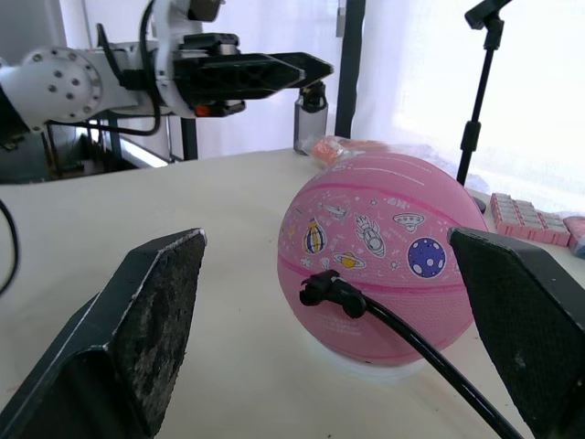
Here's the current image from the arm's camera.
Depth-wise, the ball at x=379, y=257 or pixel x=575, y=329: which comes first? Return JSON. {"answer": "pixel x=575, y=329"}
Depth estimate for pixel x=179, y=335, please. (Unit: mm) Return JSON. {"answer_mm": 79}
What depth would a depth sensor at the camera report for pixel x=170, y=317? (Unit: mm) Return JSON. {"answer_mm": 75}
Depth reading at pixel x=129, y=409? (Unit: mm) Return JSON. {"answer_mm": 60}
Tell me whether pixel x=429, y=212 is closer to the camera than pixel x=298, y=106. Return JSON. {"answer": true}
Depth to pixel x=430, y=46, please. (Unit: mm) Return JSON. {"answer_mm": 858}
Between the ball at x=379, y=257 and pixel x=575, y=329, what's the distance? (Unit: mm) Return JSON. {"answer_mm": 176}
